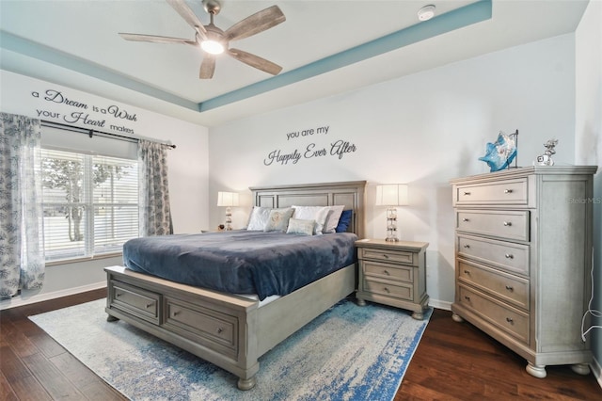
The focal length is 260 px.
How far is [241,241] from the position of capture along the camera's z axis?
8.64ft

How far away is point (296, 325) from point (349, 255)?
3.64 ft

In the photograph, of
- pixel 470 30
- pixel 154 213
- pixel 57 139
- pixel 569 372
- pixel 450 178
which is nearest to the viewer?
pixel 569 372

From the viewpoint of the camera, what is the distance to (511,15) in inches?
86.7

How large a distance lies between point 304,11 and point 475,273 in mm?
2823

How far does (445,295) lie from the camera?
9.83ft

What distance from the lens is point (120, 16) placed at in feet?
8.11

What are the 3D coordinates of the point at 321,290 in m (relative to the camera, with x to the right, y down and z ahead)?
(0.19, 0.85, 2.49)

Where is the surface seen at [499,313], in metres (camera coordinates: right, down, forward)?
(1.58, 0.91, 2.11)

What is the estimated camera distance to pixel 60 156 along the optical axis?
3510mm

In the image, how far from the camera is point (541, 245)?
1.86 m

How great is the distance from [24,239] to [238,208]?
283 cm

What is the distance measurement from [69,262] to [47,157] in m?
1.39

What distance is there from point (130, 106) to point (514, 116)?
5.16 meters

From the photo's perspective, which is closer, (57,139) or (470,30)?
(470,30)

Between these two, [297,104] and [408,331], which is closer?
[408,331]

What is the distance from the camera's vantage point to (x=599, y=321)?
1797mm

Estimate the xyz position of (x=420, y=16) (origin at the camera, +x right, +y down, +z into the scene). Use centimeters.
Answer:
(108, -166, 238)

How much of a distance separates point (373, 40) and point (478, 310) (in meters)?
2.83

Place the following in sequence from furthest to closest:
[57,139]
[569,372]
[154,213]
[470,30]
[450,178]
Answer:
[154,213]
[57,139]
[450,178]
[470,30]
[569,372]

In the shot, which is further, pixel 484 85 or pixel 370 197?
pixel 370 197

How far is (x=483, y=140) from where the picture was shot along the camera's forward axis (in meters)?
2.79

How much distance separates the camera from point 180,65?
3.31 metres
